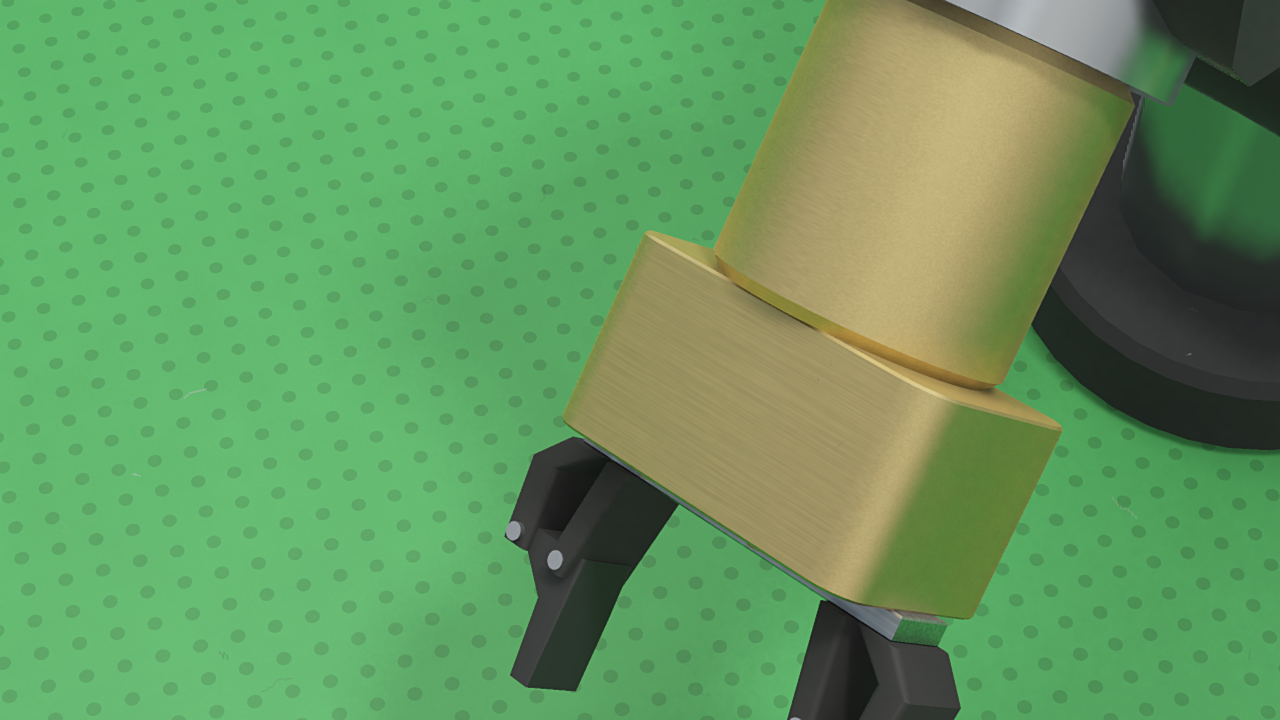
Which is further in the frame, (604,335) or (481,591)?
(481,591)

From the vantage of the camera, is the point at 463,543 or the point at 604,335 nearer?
the point at 604,335

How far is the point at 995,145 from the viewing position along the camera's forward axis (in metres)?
0.52

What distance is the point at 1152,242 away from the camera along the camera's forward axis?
2.582ft

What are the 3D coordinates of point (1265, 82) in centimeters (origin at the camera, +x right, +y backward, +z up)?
(16.8, -68.7, 7.4)

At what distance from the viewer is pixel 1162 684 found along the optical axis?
2.458ft

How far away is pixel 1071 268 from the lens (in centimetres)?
79.2

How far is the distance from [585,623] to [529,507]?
0.03 m

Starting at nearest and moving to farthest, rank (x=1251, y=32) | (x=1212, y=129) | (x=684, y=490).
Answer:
(x=1251, y=32) → (x=684, y=490) → (x=1212, y=129)

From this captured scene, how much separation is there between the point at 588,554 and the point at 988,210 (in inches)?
5.11

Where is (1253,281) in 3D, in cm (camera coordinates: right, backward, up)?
(18.5, -77.1, 2.4)

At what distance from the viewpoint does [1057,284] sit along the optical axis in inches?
31.15

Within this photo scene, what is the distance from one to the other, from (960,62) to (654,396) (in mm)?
100

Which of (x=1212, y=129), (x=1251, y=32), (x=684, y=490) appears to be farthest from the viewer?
(x=1212, y=129)

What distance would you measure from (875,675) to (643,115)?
1.160 ft

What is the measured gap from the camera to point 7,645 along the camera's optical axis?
0.75 m

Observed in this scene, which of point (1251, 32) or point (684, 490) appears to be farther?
point (684, 490)

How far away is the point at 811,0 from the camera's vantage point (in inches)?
35.47

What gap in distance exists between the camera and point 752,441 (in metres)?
0.54

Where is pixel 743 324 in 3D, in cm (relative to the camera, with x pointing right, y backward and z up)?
(2.2, -54.6, 0.8)

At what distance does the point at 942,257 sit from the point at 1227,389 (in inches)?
10.64

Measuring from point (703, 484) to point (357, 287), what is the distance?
0.30 meters

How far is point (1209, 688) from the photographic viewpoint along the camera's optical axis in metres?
0.75
